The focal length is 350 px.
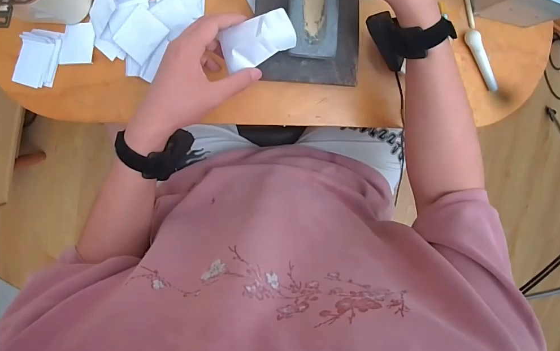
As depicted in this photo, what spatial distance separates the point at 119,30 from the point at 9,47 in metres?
0.223

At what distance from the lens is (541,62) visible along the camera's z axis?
50.2 cm

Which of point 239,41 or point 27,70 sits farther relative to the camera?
point 27,70

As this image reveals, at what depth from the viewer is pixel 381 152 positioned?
0.601 m

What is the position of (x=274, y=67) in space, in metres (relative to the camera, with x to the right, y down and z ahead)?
(-0.006, -0.141, 0.442)

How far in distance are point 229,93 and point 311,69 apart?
138 mm

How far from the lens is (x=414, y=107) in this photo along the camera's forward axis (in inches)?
14.52

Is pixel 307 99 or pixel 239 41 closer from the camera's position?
pixel 239 41

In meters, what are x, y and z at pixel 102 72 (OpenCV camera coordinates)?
(-0.271, -0.153, 0.462)

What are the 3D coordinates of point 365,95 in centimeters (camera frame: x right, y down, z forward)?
(13.1, -12.0, 50.9)

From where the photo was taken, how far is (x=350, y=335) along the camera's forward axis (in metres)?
0.248

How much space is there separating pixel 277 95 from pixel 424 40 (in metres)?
0.230

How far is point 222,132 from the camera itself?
647 mm

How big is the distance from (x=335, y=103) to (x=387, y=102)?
90 millimetres

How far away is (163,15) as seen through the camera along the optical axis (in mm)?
429

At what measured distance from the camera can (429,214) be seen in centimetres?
38.5

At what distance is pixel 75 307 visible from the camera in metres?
0.246

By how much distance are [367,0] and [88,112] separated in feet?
1.496

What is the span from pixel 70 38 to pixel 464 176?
588mm

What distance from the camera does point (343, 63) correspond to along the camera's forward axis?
0.447 m
